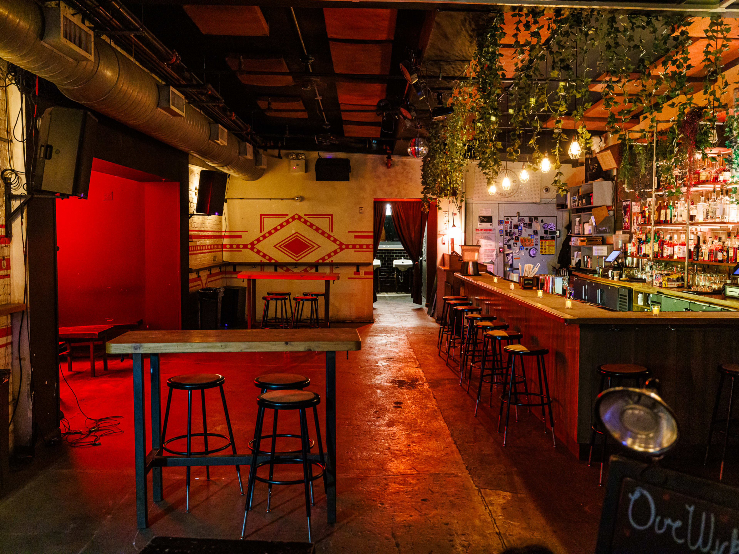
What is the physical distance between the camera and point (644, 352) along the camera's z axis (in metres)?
3.65

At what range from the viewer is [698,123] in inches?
212

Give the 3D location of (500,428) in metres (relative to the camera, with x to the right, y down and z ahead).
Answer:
(1.11, 1.29, 4.30)

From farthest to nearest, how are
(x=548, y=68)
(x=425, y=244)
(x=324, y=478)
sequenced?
1. (x=425, y=244)
2. (x=548, y=68)
3. (x=324, y=478)

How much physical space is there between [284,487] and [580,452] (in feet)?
6.97

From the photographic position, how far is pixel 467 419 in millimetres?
4512

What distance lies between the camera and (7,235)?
366 centimetres

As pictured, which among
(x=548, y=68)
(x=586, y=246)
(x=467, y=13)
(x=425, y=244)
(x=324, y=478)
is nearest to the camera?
(x=324, y=478)

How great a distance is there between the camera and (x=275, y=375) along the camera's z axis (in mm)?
3135

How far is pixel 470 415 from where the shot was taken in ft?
15.2

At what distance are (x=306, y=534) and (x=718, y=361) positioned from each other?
3.10m

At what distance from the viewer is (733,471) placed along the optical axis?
346 centimetres

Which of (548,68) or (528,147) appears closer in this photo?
(548,68)

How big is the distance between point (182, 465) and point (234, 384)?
2.70 m

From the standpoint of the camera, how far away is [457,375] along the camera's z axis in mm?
5988

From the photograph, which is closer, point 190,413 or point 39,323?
point 190,413

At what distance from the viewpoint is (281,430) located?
13.8 feet

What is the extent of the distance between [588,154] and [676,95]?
91cm

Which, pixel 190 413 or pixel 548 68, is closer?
pixel 190 413

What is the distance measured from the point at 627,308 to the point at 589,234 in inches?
96.5

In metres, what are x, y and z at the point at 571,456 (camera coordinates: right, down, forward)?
(1.48, 1.32, 3.71)

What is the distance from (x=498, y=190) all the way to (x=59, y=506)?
915 centimetres

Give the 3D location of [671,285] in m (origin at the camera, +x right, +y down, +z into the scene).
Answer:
(3.85, 0.11, 6.46)
